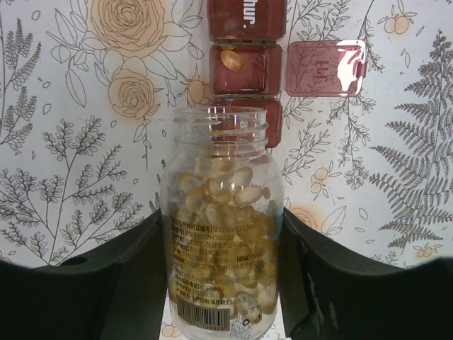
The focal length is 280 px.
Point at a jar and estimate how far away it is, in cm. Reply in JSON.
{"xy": [222, 184], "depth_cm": 10.1}
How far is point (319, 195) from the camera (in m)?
0.198
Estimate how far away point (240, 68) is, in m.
0.148
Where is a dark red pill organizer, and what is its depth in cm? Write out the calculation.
Pixel: (248, 59)
Edge pixels: (210, 74), (365, 74)
Apparent size = 365 − 210 = 155 px
Real size ≈ 7.9 cm
Distance from the camera = focal length × real size / apparent size = 280 × 7.9 / 155 = 14.3 cm
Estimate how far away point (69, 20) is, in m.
0.146
